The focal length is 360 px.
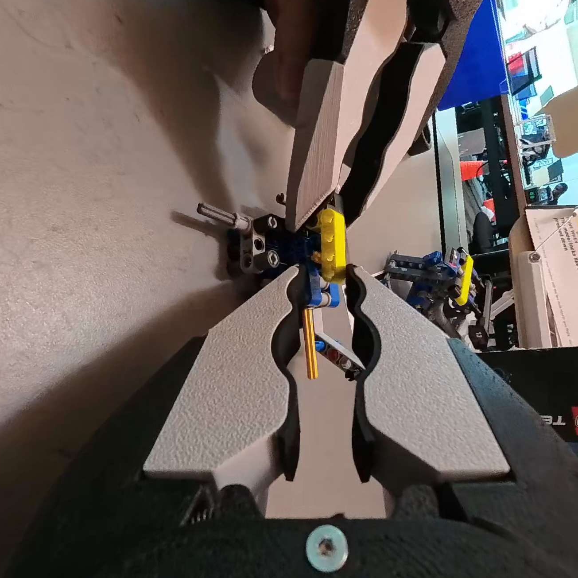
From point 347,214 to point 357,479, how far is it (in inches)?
6.34

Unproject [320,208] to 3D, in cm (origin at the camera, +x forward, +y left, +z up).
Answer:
(15.4, -1.5, 3.4)

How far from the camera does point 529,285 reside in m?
0.35

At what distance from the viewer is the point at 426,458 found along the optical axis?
0.06 m

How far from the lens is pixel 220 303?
156 mm

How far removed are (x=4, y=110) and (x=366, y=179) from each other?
12.9cm

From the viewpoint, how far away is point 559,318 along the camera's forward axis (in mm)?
339

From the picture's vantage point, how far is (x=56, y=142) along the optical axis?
117 mm

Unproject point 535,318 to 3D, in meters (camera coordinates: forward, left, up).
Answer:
(0.335, -0.253, -0.030)

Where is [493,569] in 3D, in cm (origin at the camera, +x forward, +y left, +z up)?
(4.4, -2.8, -3.8)

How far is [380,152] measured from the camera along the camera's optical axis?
16.2cm

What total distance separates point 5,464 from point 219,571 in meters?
0.08

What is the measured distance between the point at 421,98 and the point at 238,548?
0.18 meters

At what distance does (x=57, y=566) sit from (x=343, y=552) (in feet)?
0.13

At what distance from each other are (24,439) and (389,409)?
0.09 m

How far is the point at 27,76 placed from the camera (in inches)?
4.49

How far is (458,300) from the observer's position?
25.9 centimetres

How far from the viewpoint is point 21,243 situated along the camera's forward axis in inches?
4.16
